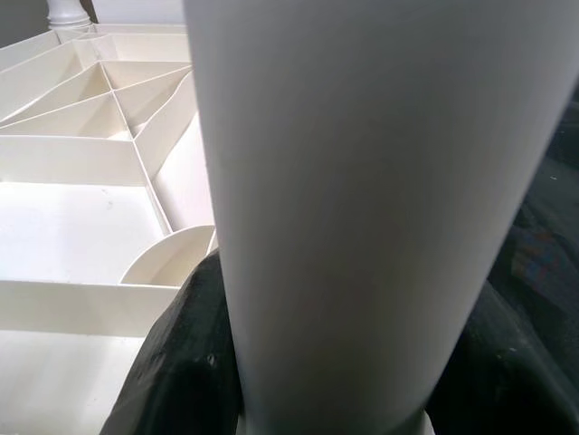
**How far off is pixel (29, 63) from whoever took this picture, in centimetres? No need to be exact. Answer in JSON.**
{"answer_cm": 42}

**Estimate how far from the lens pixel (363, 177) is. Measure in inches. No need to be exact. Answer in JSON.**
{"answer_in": 2}

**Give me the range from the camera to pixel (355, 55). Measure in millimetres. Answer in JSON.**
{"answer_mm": 40}

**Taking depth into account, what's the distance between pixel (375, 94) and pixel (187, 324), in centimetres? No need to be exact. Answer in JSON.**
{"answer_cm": 4}

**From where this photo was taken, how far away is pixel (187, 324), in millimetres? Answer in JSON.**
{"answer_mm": 58}

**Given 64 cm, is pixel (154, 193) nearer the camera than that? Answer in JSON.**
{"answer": true}

